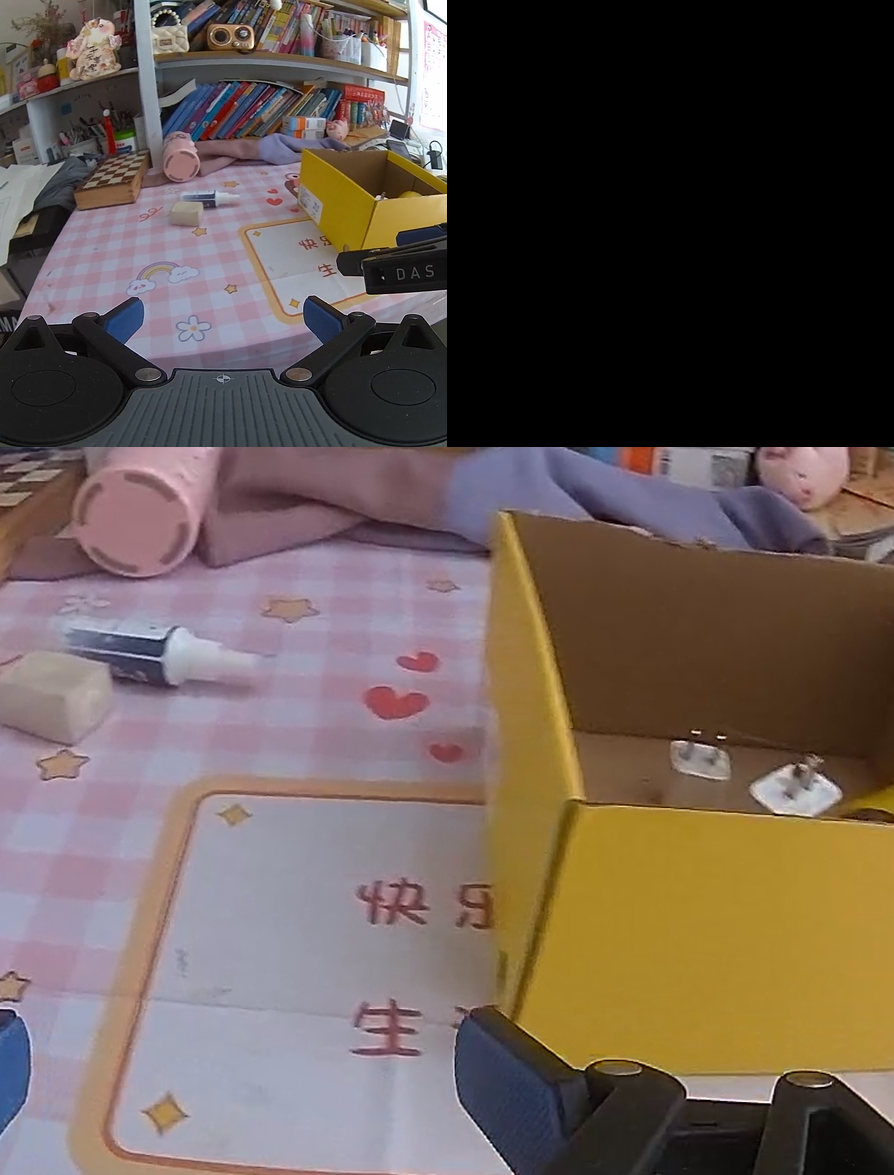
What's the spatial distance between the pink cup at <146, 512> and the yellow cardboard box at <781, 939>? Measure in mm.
Looks like 477 mm.
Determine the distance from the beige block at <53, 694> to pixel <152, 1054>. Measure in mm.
Approximately 211 mm.
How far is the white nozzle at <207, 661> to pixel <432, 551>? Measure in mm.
Around 254 mm, point to point.
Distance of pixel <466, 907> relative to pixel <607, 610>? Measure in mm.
Straight line: 168 mm.
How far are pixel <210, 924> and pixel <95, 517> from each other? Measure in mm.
The distance is about 348 mm.
